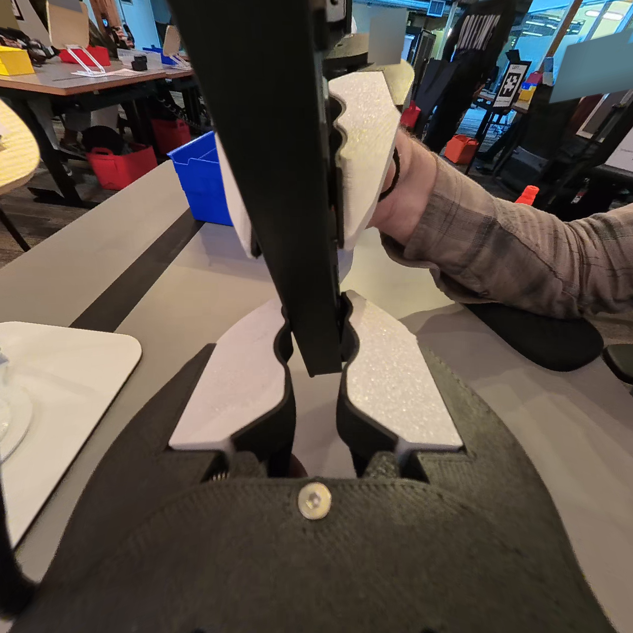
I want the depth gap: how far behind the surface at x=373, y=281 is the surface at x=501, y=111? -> about 217.0 cm
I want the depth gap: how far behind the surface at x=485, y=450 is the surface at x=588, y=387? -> about 23.7 cm
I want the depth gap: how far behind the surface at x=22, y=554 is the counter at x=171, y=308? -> about 15.2 cm
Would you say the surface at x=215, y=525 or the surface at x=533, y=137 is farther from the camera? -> the surface at x=533, y=137
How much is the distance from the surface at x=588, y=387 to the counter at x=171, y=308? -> about 48.6 cm
